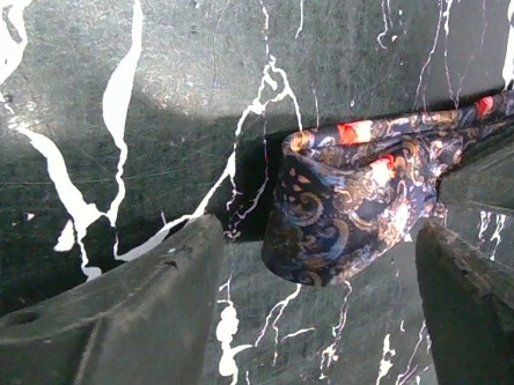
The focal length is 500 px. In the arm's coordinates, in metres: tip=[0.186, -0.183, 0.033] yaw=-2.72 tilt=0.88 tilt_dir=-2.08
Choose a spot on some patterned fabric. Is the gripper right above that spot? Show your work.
Patterned fabric: at (362, 169)
Spot straight below the gripper: (316, 227)
Gap right in the image ≈ 0.013 m
Gap up in the image ≈ 0.016 m
Image right, in the arm's axes = (cos(yaw), sin(yaw)) = (cos(-2.72), sin(-2.72)) = (-0.912, -0.409)
Image up, in the arm's axes = (-sin(yaw), cos(yaw)) = (0.409, -0.912)
Move = gap right × image right + gap up × image up = 0.013 × (-0.912, -0.409) + 0.016 × (0.409, -0.912) = (-0.005, -0.020) m
Target = tip + move = (0.186, -0.183) + (-0.005, -0.020) = (0.181, -0.203) m
Distance to move = √((-0.005)² + (-0.020)²) = 0.021 m
Lined up (within 0.02 m)? 0.021 ≥ 0.02, so no
